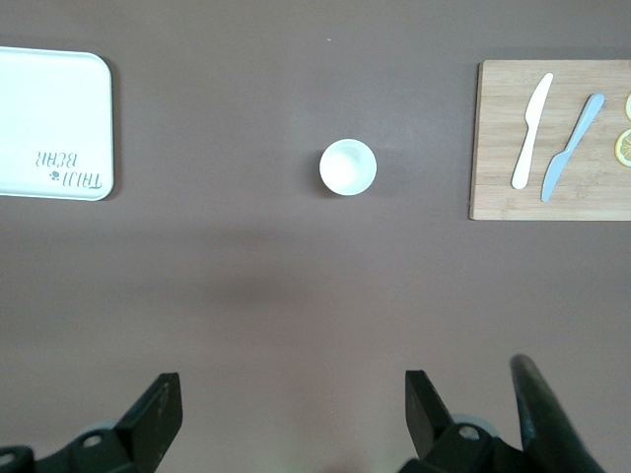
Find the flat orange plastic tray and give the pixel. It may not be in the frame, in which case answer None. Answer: None
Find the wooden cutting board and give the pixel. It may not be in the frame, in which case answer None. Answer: (552, 148)
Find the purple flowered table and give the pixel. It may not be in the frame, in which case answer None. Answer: None
